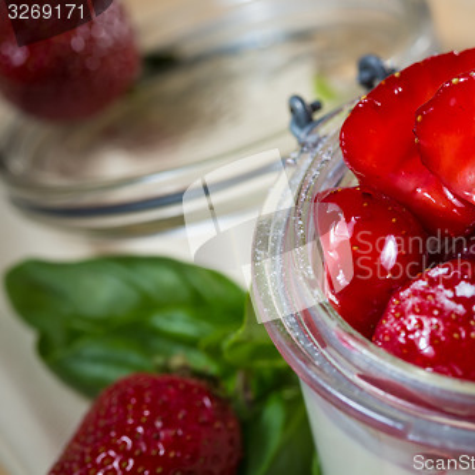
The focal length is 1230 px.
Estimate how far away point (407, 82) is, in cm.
21.9
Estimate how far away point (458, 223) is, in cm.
21.8
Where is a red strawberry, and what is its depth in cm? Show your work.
Pixel: (397, 144)
Edge pixels: (405, 204), (412, 64)
Apparent span = √((412 − 405)² + (204 − 64)²) = 140 px
Physical span ≈ 2.5 cm
Depth = focal length × physical span / apparent span = 1230 × 2.5 / 140 = 22.0 cm
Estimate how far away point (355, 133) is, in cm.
21.7
